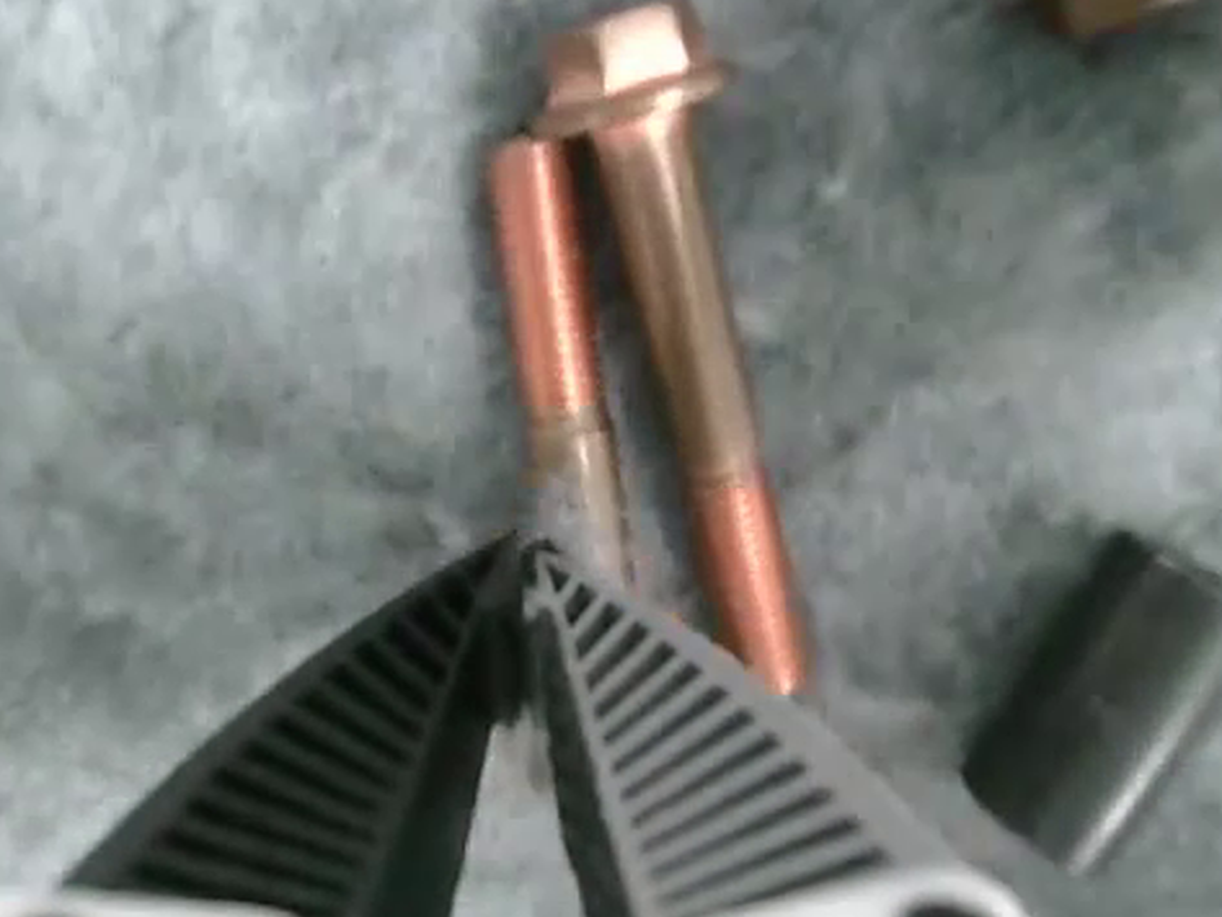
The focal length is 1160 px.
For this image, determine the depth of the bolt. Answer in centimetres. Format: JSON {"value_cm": 11.9}
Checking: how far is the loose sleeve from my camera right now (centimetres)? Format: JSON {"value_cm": 12.4}
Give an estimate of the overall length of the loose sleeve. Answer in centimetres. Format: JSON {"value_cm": 3.4}
